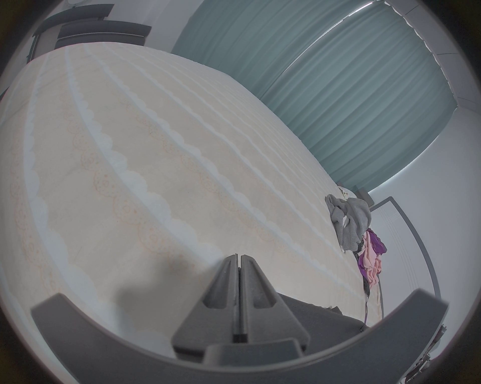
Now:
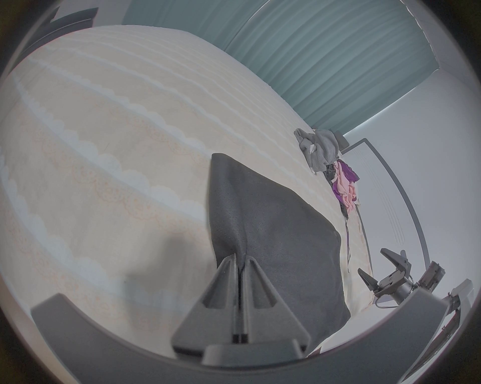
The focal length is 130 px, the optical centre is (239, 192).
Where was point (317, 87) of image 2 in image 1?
[346, 142]
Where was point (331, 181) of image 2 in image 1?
[357, 254]
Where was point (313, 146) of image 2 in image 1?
[345, 219]
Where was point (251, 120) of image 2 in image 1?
[286, 194]
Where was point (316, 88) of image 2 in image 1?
[345, 143]
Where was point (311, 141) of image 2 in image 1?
[343, 211]
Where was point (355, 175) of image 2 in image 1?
[383, 247]
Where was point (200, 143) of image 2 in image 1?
[216, 253]
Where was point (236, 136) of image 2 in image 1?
[266, 228]
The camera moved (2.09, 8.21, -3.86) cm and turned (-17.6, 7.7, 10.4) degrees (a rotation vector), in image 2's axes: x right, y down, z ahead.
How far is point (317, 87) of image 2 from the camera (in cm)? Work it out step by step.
In image 1: (346, 142)
Lens distortion: too large to triangulate
Estimated depth ≈ 102.2 cm
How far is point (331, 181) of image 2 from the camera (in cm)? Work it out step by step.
In image 1: (357, 254)
Lens distortion: too large to triangulate
Estimated depth ≈ 52.9 cm
